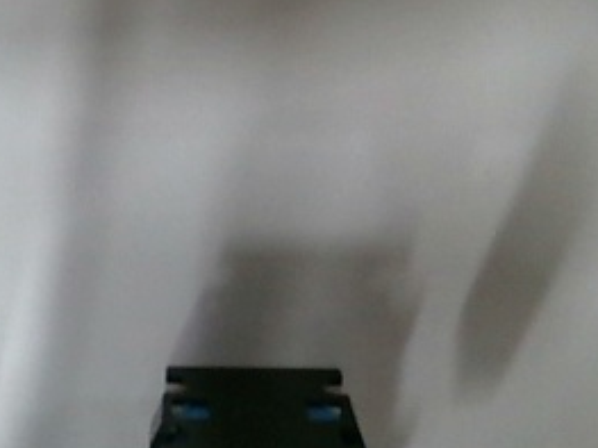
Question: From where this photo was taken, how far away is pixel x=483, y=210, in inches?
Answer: 5.9 inches

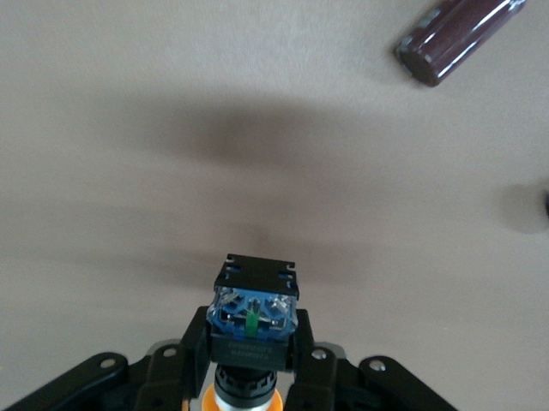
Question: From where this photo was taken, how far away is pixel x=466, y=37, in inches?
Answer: 6.1 inches

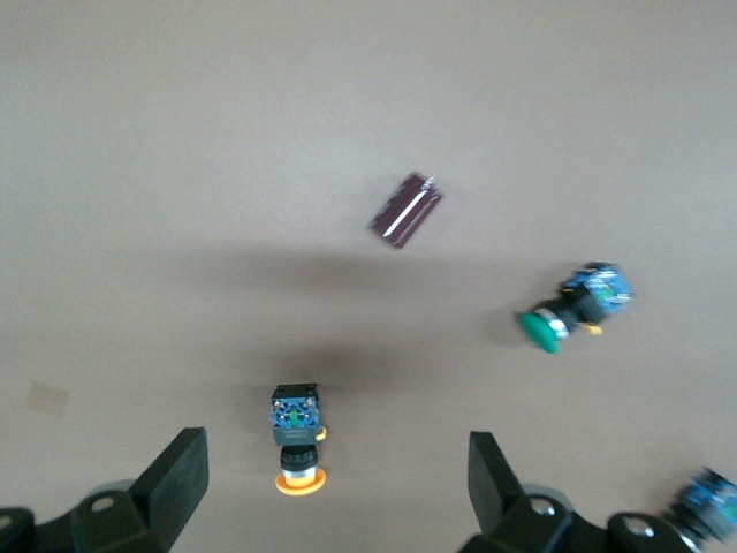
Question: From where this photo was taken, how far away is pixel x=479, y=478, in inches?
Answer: 5.2 inches

